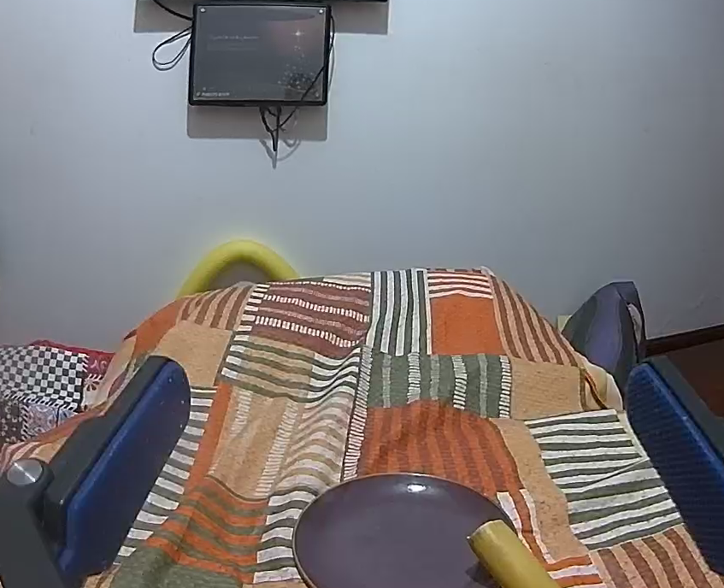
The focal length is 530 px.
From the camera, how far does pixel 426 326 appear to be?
32.81 inches

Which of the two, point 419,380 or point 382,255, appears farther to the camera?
point 382,255

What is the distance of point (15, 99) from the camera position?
126.3 cm

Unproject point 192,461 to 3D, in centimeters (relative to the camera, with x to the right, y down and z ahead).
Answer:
(-18.6, 18.8, 53.8)

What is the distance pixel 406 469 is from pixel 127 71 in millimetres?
1325

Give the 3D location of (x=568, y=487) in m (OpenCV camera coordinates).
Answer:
(0.203, 0.205, 0.484)

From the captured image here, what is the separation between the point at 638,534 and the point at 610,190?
153.0cm

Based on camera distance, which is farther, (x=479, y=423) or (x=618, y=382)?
(x=618, y=382)

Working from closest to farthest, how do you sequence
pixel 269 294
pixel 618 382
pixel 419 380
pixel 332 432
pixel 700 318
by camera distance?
pixel 332 432
pixel 419 380
pixel 269 294
pixel 618 382
pixel 700 318

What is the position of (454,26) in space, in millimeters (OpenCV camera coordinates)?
(269, -796, 1408)

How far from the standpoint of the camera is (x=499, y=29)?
1.430 m

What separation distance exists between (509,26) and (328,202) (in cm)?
78.7

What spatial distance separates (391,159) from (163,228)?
714mm

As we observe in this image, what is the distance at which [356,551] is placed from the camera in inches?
16.70

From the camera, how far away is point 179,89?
1351 millimetres

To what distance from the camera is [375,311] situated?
864 millimetres

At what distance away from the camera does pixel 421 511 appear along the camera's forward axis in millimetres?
471

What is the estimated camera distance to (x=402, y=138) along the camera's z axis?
1.503 meters

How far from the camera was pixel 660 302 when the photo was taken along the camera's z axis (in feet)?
6.191

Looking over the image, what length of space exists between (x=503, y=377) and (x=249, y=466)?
36.7 cm

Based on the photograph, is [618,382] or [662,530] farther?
[618,382]

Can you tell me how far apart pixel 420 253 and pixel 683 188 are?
1091mm

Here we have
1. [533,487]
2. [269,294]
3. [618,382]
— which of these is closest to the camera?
[533,487]
